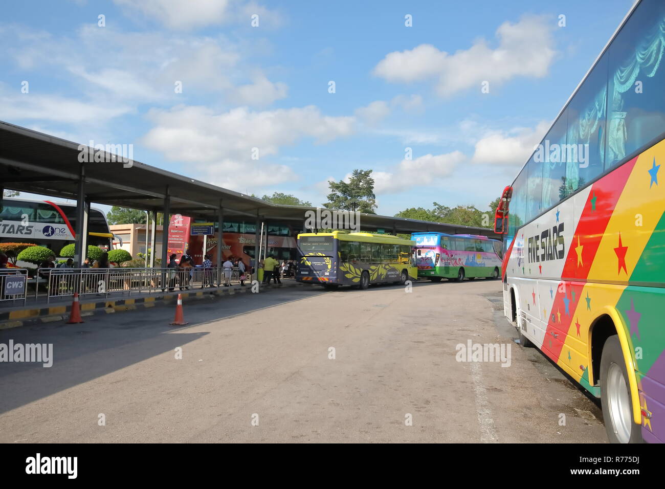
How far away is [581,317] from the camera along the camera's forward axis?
4746 millimetres

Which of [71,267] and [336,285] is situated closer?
[71,267]

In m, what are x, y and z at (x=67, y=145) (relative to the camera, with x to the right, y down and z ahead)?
(-6.34, -2.37, 11.11)

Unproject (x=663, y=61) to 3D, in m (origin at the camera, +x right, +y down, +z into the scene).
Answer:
(2.31, -1.28, 3.24)

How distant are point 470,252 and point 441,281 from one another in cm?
304

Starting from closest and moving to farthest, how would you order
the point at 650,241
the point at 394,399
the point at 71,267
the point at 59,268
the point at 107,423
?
1. the point at 650,241
2. the point at 107,423
3. the point at 394,399
4. the point at 59,268
5. the point at 71,267

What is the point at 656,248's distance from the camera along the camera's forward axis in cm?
307

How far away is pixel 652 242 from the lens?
3.10 meters

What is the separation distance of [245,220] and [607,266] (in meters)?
27.0

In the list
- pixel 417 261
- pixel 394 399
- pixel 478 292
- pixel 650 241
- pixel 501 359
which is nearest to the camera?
pixel 650 241

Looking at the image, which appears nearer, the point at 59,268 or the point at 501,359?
the point at 501,359

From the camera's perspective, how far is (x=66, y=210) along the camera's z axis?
77.6 feet

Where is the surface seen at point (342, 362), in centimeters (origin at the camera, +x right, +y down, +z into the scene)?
(16, 195, 765)

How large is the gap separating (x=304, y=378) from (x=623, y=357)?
163 inches

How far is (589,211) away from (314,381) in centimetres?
402

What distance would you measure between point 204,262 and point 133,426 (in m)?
17.9

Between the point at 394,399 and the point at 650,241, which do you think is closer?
the point at 650,241

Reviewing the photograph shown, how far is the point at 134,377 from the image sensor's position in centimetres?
659

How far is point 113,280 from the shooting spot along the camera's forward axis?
1452 cm

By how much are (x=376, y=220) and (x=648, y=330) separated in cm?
3092

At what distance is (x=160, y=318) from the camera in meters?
12.8

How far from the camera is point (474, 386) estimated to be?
6.33m

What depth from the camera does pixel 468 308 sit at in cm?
1611
